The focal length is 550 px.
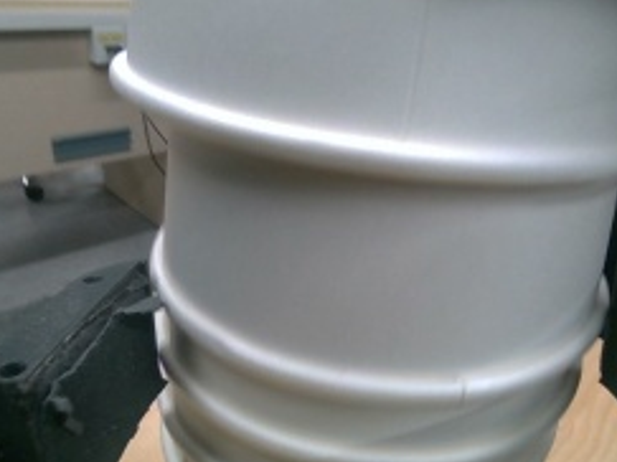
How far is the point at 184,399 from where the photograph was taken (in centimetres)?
7.9

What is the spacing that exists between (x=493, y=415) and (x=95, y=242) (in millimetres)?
1824

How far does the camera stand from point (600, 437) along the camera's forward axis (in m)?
0.385

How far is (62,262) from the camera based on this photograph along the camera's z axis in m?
1.631

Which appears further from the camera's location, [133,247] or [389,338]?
[133,247]

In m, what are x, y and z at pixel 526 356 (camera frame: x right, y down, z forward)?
(0.028, 0.016, 0.070)

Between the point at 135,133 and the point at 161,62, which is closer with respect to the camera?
the point at 161,62

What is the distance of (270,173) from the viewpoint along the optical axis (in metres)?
0.061

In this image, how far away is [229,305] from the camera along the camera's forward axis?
0.069 metres

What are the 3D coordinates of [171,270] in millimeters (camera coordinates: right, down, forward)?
(-19, 6, 78)

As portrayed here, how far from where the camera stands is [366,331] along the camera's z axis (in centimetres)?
6.4

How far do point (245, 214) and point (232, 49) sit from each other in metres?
0.018

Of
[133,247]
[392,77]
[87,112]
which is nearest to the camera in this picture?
[392,77]

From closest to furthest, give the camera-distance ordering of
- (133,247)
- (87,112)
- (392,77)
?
1. (392,77)
2. (87,112)
3. (133,247)

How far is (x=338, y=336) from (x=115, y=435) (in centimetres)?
3.9

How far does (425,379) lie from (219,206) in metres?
0.033

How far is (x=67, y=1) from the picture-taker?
4.390 feet

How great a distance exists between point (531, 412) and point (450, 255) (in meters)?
0.030

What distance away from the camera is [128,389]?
8.3cm

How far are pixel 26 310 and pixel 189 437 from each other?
152.4 centimetres

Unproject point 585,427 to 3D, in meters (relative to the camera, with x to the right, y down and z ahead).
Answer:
(0.203, 0.145, 0.392)

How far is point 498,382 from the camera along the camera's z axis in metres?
0.067

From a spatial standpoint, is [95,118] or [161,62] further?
[95,118]
